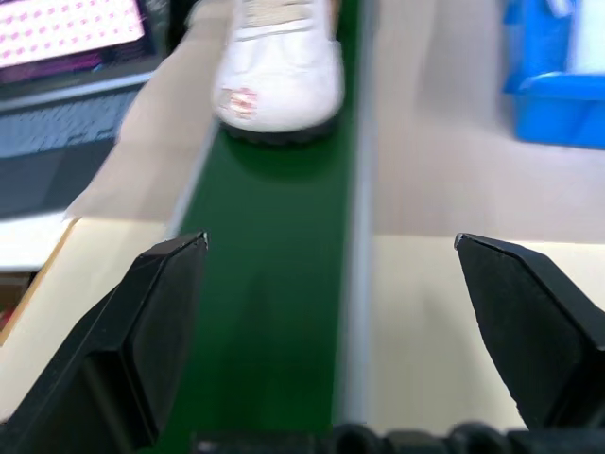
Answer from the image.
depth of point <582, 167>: 0.25 meters
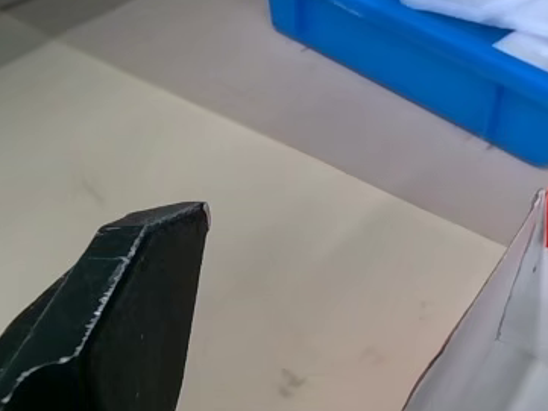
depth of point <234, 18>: 0.42 meters
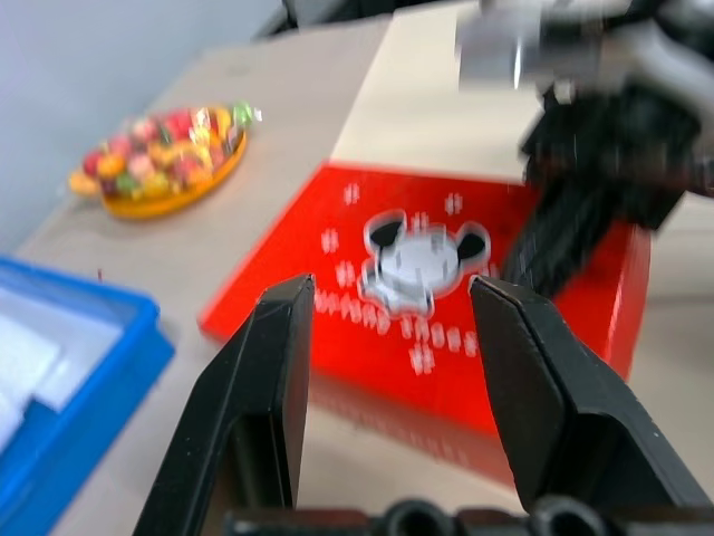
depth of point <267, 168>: 0.48 meters
